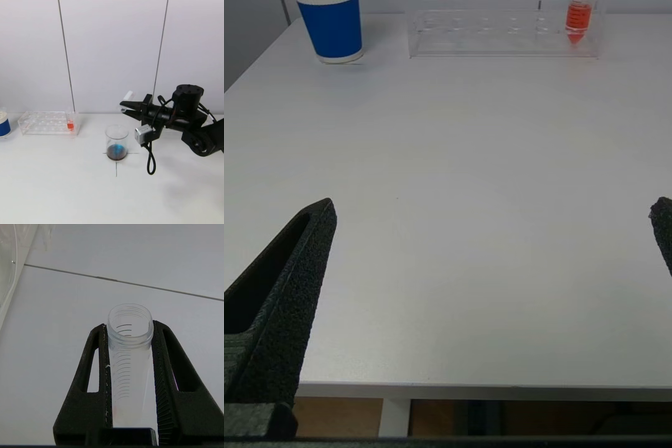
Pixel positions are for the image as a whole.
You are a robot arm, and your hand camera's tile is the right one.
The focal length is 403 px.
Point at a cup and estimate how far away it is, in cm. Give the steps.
Position in the image: (334, 28)
Opposite edges: (307, 31), (361, 31)
Apparent size = 361 − 307 = 54 px
Actual size ≈ 6.4 cm
Depth = focal length × actual size / apparent size = 403 × 6.4 / 54 = 47.8 cm
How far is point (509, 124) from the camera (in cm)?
39.8
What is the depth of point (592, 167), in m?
0.345
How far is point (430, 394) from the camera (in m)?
0.215
